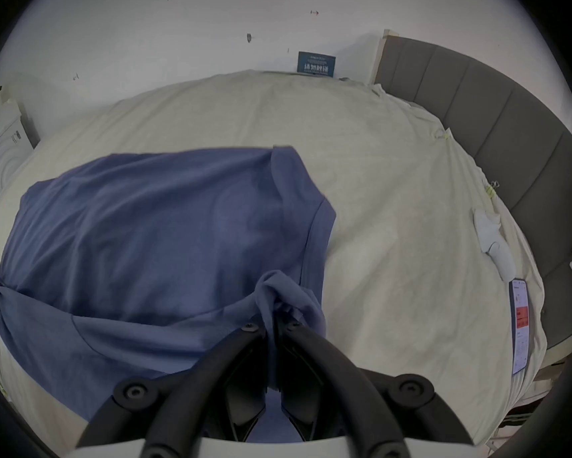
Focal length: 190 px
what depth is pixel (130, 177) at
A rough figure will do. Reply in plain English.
Pixel (130, 177) sits about 184 mm away.
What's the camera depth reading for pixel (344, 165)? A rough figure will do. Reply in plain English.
I'd say 226 mm.
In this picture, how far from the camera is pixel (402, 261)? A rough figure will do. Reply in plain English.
About 158 mm.
